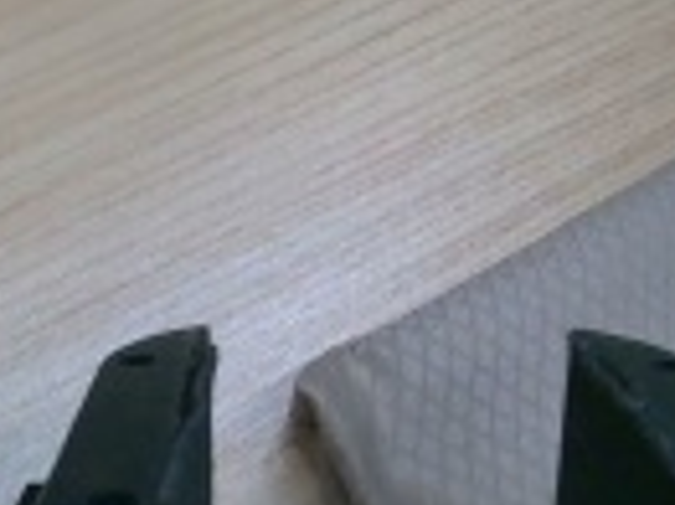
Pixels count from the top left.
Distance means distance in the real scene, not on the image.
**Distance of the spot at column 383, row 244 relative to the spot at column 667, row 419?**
I'd say 6.9 centimetres.

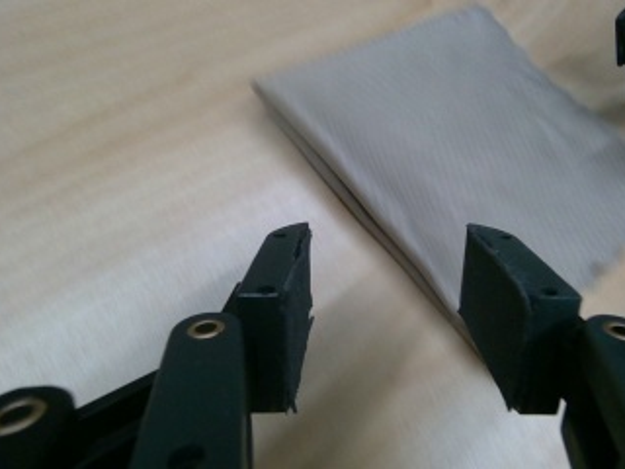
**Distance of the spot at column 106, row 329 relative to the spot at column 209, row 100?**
I'd say 8.7 centimetres.

